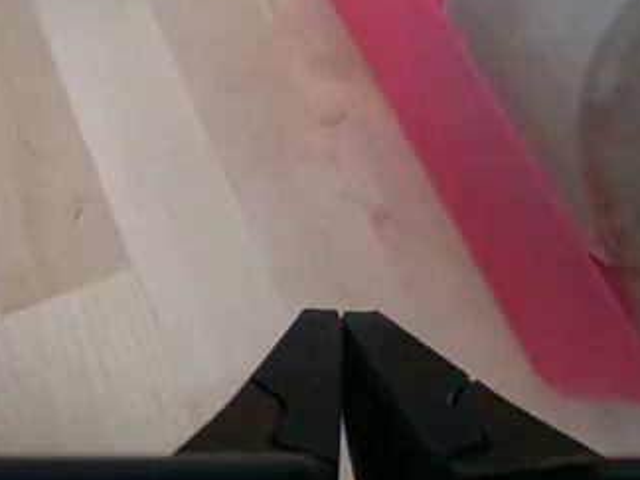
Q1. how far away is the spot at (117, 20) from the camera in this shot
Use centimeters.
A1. 27.0 centimeters

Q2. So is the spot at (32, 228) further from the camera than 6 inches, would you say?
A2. yep

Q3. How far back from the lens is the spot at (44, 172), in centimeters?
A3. 23.9 centimeters

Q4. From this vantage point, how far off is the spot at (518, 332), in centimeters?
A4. 25.4 centimeters

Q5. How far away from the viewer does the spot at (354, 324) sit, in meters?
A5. 0.096 meters

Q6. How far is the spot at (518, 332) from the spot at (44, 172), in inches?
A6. 7.6 inches

